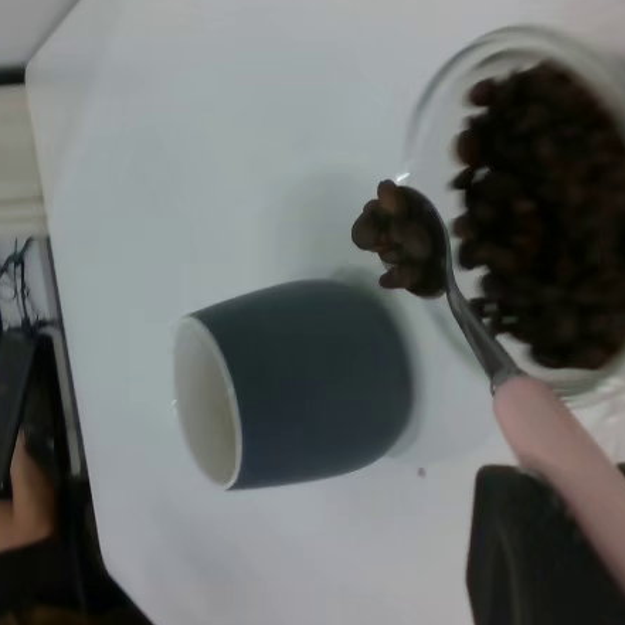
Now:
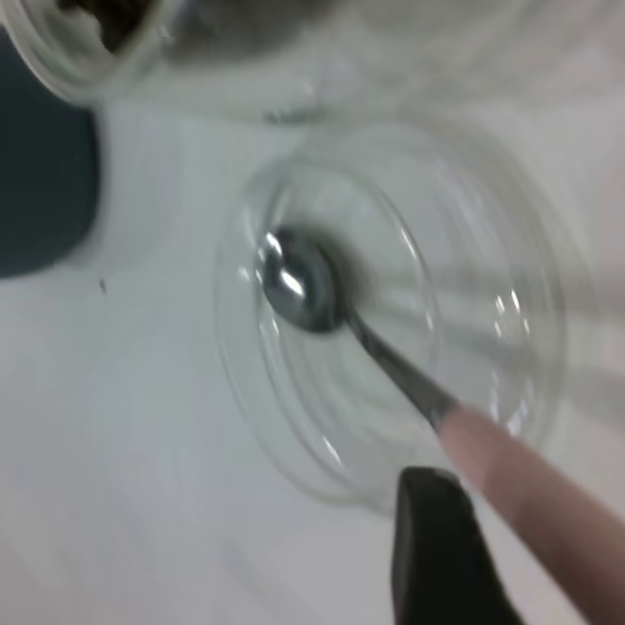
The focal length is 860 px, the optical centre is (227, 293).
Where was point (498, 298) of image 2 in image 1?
out of view
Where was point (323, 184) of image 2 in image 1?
out of view
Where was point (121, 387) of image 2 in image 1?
[449, 560]
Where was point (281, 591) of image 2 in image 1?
out of view
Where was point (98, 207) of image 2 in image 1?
[412, 408]
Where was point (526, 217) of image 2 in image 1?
out of view
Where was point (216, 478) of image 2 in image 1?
out of view
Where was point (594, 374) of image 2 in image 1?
out of view
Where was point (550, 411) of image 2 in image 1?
out of view
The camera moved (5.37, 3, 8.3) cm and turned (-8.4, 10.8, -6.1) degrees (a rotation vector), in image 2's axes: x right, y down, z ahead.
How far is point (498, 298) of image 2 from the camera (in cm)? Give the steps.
Match in image 1: out of view, so can't triangulate
Estimated depth ≈ 17.4 cm
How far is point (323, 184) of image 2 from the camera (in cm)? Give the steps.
Match in image 1: out of view, so can't triangulate
Estimated depth ≈ 21.2 cm
